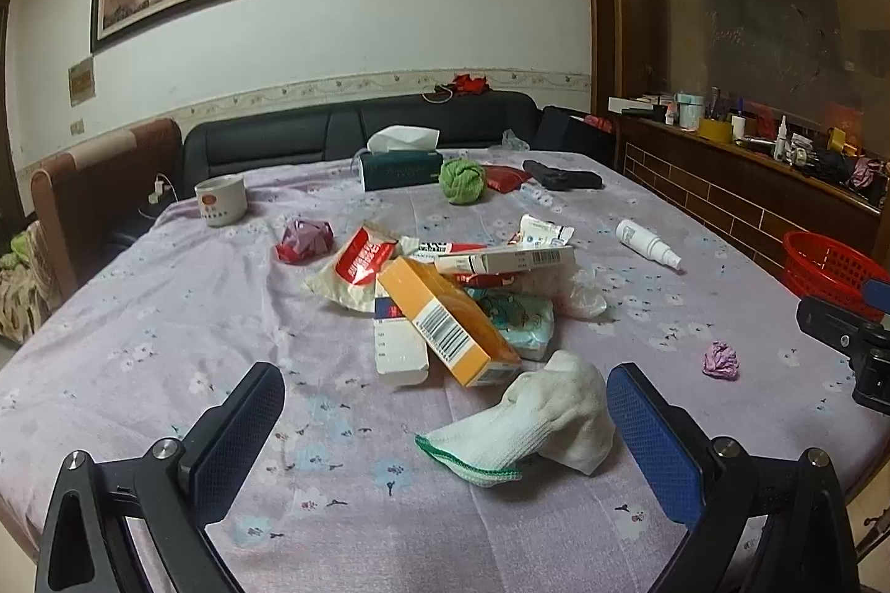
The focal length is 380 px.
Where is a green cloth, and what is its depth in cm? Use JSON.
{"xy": [460, 177], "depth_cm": 55.8}
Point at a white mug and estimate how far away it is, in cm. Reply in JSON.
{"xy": [220, 196], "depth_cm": 49.9}
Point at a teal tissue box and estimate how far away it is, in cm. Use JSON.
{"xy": [395, 168], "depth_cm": 63.9}
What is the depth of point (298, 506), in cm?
15.3
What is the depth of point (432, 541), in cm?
14.0
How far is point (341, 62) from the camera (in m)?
1.690
